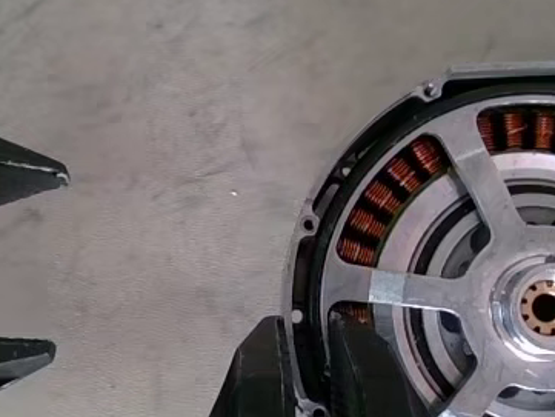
Tell me the distance from the viewpoint to the spot at (505, 317). (in centimetres)
9.4cm
Quick one: depth of the motor housing near (531, 306)? (in centimetres)
9.5cm
Tell me if the spot at (422, 385) is nearer to the camera than 20cm.
Yes
Which of the spot at (315, 139) and the spot at (528, 251) is at the front, depth-wise?
The spot at (528, 251)
